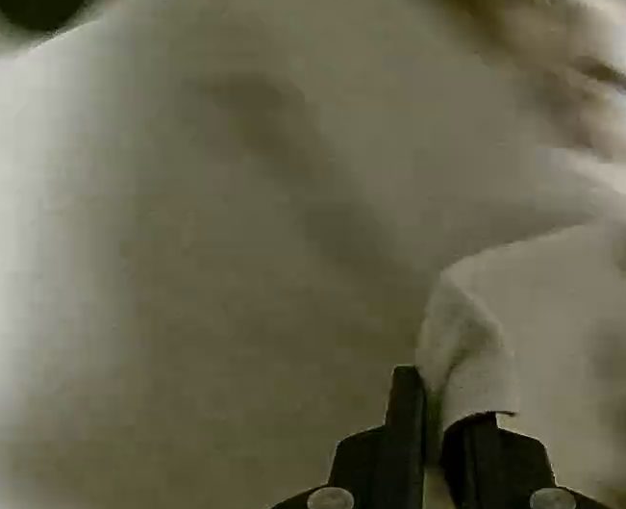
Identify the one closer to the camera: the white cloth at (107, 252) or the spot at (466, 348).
the spot at (466, 348)
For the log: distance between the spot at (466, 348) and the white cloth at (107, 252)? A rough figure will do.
9 centimetres
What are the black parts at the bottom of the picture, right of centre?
Gripper fingers
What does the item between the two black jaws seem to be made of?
Soft fabric
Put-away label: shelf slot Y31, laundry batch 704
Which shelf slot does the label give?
Y31
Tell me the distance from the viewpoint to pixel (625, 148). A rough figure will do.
13 centimetres
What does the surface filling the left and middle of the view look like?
A plain, pale greyish-beige surface
